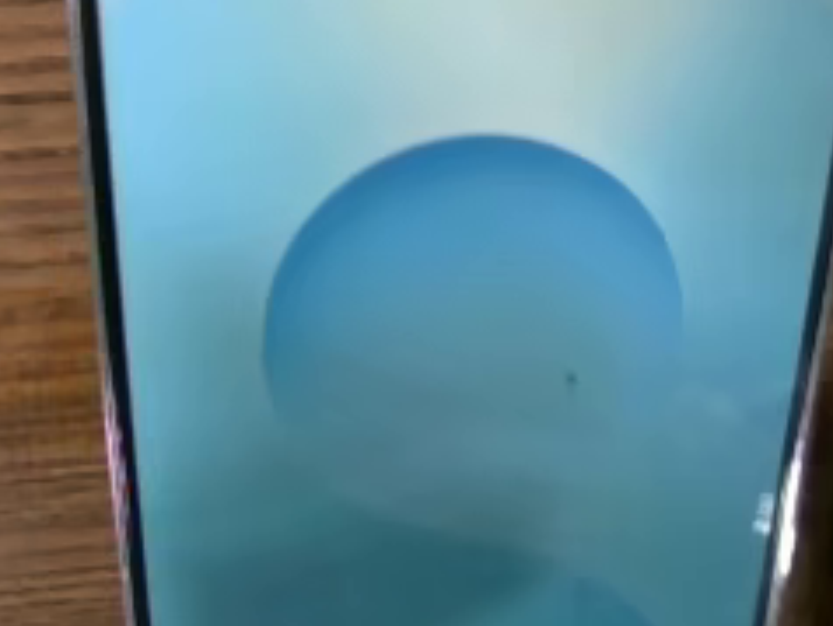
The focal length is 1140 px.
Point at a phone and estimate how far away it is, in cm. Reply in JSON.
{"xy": [477, 47], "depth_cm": 9.4}
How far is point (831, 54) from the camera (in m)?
0.098
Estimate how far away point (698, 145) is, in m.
0.099
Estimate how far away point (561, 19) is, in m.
0.094
